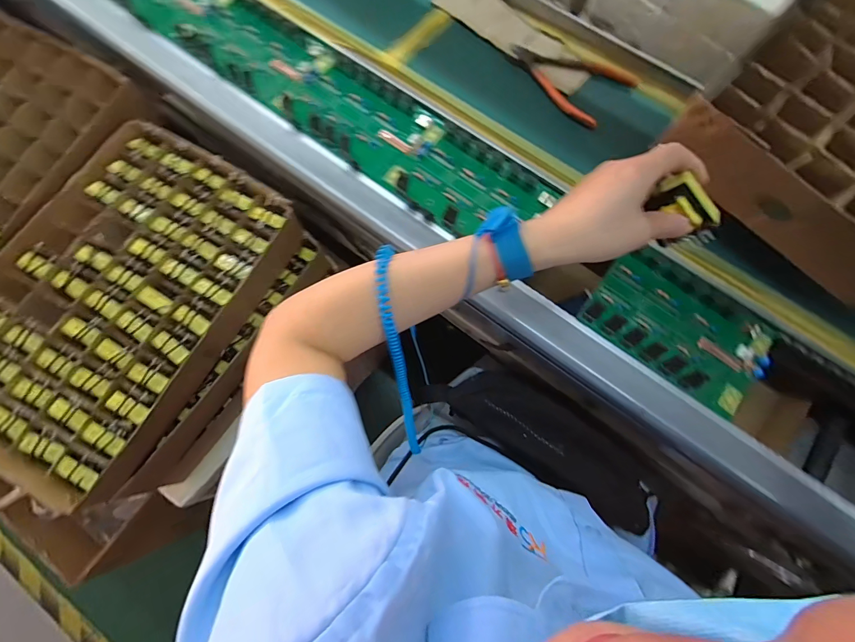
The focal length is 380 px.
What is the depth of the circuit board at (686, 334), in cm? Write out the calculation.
Opposite edges: (604, 274), (758, 380)
Real size: about 19.1 cm
Size in pixels = sqrt((758 - 604)^2 + (380 - 274)^2) = 187 px
Depth = focal length * real size / size in pixels = 380 * 19.1 / 187 = 38.8 cm
